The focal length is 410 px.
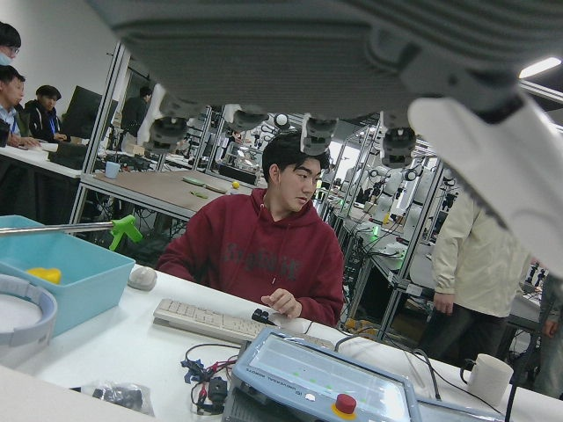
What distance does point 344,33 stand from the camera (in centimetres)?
7.6

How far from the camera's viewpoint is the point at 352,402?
0.57 meters

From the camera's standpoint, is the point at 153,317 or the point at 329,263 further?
the point at 329,263

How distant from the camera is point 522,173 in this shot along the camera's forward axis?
80 mm

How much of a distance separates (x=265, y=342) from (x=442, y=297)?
4.411 feet

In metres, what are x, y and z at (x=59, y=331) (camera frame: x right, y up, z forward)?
(-0.390, -0.214, 0.708)

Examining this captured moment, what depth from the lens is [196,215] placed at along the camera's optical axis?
1.42m

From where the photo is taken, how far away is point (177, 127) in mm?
173

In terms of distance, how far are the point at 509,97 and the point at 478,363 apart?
3.721 feet

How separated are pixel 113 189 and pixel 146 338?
5.079 ft

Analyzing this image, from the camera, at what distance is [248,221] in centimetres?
137.5

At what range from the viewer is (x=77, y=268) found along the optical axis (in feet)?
2.97

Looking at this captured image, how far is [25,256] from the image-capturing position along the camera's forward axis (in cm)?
86.8

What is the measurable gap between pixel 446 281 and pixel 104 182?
70.29 inches

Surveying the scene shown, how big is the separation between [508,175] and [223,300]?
1.09m

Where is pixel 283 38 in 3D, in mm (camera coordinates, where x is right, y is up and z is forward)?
(0, 33, 79)

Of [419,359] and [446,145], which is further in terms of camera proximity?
[419,359]

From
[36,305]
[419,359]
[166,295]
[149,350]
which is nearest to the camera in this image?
[36,305]

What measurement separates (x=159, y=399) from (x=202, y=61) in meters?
0.67

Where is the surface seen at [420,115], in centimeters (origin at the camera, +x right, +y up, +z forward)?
(3.0, 2.1, 8.9)

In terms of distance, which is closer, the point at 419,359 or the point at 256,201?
the point at 419,359

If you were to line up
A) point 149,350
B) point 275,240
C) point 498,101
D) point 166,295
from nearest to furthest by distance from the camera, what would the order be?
point 498,101
point 149,350
point 166,295
point 275,240

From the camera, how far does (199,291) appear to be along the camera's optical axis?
1.12 m
